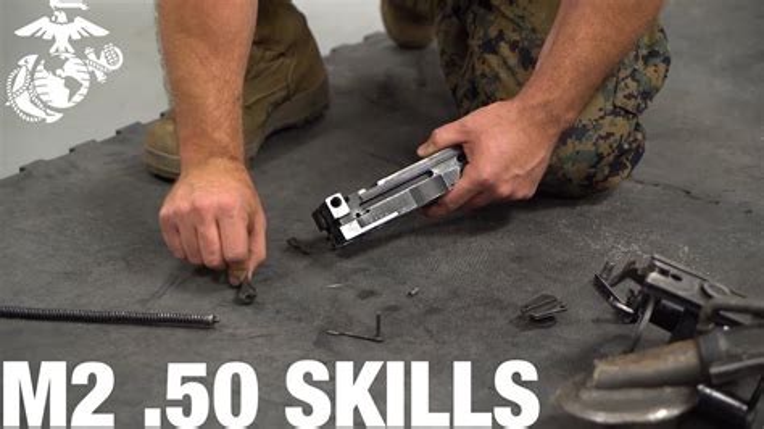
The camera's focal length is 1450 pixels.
Let me know the depth of the gun receiver part at (x=389, y=197).
1: 1.3 m 2: 0.8 m
-> 1
Tell me the distance from the viewpoint to the small metal pin at (x=358, y=336).
1: 0.9 m 2: 1.2 m
-> 2
Report the depth difference of the spot at pixel (x=66, y=50) with respect to the spot at pixel (x=740, y=181).
1: 0.4 m 2: 0.6 m 3: 0.2 m 4: 0.3 m
-> 1
Depth to the spot at pixel (x=642, y=5), please.
1: 0.6 m 2: 2.8 m 3: 1.3 m
-> 3
From the camera, how far is the spot at pixel (x=360, y=252)?
1: 1.4 m 2: 0.8 m
-> 1
